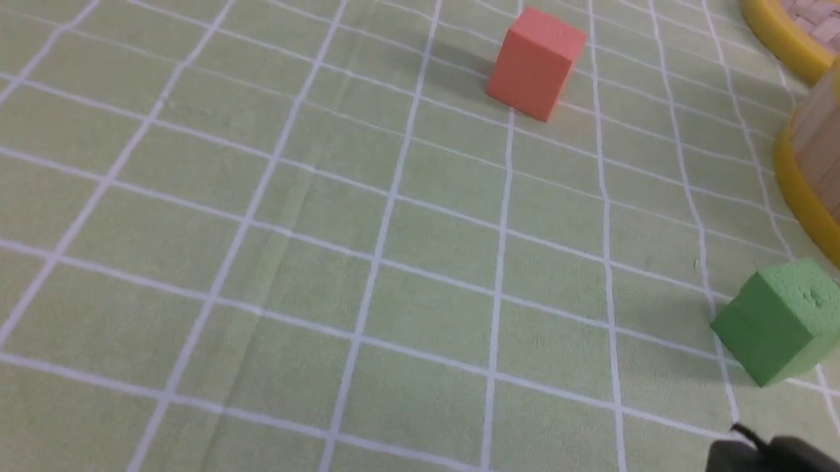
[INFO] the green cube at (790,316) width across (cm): 4.9
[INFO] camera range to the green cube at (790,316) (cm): 28.3
